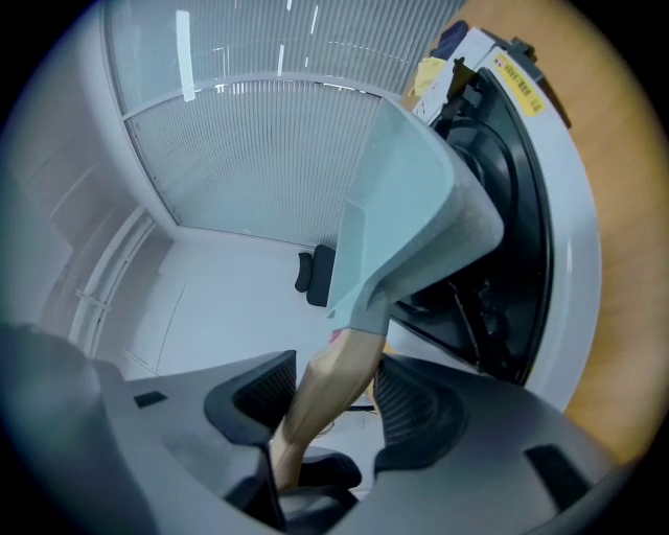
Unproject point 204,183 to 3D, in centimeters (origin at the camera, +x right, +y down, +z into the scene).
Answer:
(-83.9, -55.3, 77.0)

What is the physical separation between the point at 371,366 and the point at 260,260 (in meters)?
1.416

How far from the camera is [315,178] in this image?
2.489 feet

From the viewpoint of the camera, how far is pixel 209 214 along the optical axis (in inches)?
39.23

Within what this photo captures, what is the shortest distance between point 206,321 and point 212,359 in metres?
0.305

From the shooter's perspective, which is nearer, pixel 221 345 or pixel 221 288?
pixel 221 345

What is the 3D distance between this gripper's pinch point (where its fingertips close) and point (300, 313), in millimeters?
1190

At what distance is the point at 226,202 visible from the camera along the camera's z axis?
0.903m

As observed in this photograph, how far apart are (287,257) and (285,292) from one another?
0.305 m

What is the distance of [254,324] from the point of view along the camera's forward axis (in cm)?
110.9

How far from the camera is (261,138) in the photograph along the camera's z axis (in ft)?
1.910

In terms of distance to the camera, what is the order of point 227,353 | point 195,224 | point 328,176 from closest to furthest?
point 328,176, point 227,353, point 195,224

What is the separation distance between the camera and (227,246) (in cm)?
130.0

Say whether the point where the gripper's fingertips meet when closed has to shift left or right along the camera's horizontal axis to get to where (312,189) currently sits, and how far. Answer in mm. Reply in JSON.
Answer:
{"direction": "left", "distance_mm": 121}

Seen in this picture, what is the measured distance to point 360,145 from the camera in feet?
1.970

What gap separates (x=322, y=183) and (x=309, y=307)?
0.919 m

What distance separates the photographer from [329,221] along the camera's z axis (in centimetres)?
100.7

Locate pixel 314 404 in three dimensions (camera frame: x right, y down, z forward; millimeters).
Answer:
(-11, 70, 66)

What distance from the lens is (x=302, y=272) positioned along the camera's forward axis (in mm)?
1190

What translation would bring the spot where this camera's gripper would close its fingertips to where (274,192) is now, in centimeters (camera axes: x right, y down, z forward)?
(-35.0, -50.4, 73.9)

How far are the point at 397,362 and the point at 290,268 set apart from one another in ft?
4.381

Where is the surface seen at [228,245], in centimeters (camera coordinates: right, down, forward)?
(-98.8, -22.5, 129.7)

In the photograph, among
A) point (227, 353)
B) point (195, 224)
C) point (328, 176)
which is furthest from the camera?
point (195, 224)

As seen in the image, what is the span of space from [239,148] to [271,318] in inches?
44.65

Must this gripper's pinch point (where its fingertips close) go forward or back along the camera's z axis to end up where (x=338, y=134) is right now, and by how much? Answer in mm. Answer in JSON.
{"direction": "forward", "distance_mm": 460}

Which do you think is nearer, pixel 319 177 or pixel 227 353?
pixel 319 177

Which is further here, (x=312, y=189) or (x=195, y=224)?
(x=195, y=224)
